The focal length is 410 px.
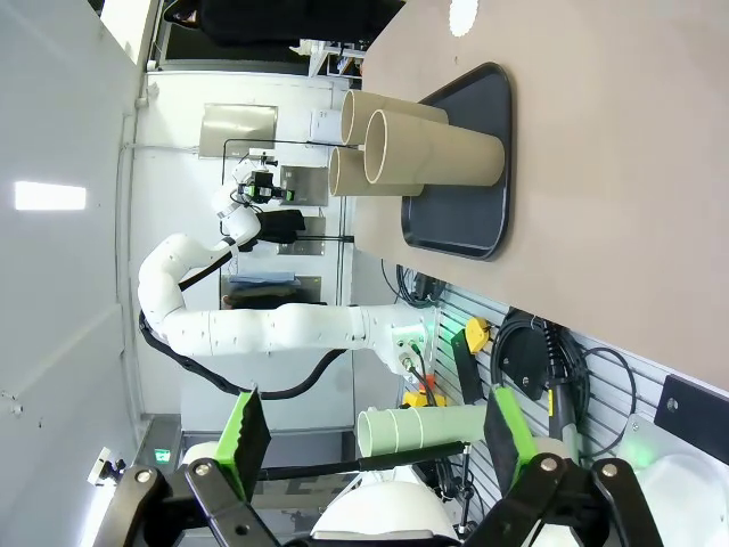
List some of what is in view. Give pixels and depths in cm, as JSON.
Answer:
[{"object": "cups", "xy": [439, 154], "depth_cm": 44.5}]

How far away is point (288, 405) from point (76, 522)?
8.602 ft

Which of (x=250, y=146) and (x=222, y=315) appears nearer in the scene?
(x=222, y=315)

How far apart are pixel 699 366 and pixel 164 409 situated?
467.4 cm

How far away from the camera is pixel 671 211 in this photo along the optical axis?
25.9cm

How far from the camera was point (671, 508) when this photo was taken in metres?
0.288

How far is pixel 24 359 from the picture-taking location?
1734 mm

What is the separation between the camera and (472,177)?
0.477 meters

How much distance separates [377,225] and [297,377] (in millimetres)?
3659

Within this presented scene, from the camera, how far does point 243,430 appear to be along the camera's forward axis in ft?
0.367

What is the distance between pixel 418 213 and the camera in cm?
73.0

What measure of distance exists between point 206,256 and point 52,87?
2061mm

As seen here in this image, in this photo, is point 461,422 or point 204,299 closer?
point 461,422

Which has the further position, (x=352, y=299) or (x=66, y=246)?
(x=352, y=299)

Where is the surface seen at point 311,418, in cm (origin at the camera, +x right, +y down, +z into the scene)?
(-67.4, 150.5, 441.9)

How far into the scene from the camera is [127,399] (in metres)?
3.559

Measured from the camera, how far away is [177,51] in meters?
3.630

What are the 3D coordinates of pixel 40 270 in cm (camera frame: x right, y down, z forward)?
(-204.8, -8.1, 197.5)
